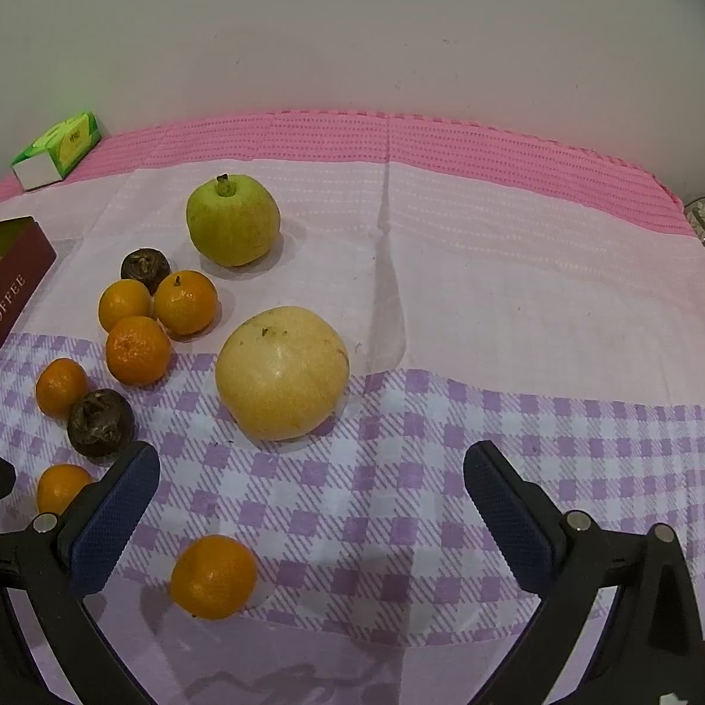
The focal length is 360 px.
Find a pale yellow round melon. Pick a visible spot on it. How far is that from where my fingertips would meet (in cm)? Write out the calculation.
Where the fingertips would meet: at (315, 439), depth ≈ 12.9 cm
Pale yellow round melon: at (283, 366), depth ≈ 15.6 cm
Forward = object depth − fingertip depth = 15.6 − 12.9 = 2.7 cm
Right of the fingertips ≈ -1.4 cm
Down from the fingertips ≈ -2.5 cm
Distance = √(forward² + right² + down²) = √(2.7² + (-1.4)² + (-2.5)²) = 3.9 cm
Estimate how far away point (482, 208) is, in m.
0.291
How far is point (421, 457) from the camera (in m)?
0.159
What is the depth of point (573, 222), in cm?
28.3
